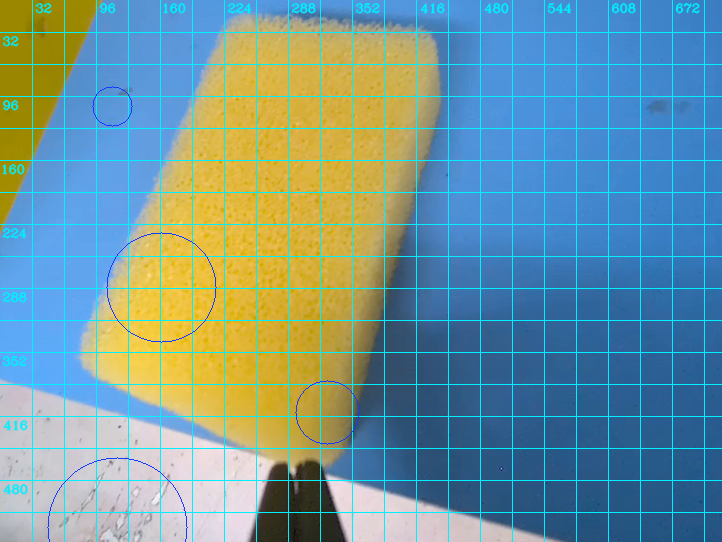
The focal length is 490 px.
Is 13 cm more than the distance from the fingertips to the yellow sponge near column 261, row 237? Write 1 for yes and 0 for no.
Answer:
1
